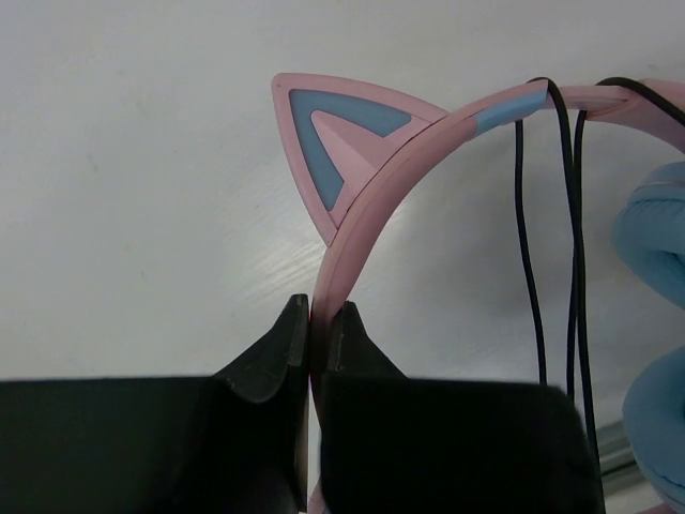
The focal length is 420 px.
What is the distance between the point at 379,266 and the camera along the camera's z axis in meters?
0.30

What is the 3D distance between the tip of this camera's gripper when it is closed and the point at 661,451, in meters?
0.14

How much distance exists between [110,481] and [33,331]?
44.9 cm

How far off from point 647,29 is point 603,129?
0.06m

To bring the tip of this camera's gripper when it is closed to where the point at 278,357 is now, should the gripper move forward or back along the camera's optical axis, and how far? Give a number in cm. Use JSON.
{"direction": "back", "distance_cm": 5.9}

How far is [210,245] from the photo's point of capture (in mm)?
333

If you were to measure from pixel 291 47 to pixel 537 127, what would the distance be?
0.18 meters

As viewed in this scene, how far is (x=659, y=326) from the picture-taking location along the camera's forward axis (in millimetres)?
271

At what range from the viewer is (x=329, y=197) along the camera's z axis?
12.5 cm

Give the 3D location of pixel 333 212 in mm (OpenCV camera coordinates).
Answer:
(-3, -14, 126)

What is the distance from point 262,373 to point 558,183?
25.6 cm

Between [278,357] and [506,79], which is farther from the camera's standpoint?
[506,79]

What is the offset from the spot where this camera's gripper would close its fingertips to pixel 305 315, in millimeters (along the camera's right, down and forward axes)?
(-5, -1, -27)

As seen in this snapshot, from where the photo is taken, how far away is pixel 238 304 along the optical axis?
1.099 ft

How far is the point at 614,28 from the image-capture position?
0.826 feet

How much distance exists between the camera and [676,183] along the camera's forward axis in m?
0.14

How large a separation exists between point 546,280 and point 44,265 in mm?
413

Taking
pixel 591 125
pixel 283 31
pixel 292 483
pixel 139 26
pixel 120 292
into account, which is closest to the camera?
pixel 292 483

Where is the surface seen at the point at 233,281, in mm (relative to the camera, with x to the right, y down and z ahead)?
(-86, 16, 333)

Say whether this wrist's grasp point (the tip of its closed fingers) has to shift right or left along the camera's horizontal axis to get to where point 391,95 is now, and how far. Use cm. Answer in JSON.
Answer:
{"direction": "right", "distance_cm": 2.0}

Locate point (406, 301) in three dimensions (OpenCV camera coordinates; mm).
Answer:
(46, 29, 304)

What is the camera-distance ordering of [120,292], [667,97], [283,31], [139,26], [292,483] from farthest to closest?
[120,292] > [139,26] > [283,31] > [667,97] > [292,483]

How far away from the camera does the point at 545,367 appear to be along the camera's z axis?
290 millimetres

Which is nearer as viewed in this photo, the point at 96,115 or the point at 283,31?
the point at 283,31

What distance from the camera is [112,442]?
3.1 cm

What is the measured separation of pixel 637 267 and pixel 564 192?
0.393 ft
